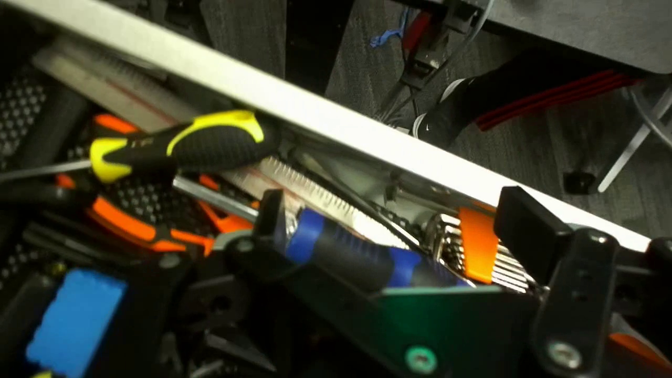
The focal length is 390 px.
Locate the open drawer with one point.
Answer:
(315, 112)

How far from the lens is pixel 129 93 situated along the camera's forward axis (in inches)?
9.16

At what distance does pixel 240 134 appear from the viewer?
207 mm

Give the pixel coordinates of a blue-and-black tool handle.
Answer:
(357,257)

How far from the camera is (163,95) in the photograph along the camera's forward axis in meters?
0.233

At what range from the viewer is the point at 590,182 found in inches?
41.96

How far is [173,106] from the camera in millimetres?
234

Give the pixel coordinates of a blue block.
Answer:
(76, 321)

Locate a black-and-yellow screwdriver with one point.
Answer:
(184, 147)

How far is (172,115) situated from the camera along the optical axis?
234 mm

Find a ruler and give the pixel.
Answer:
(310, 193)
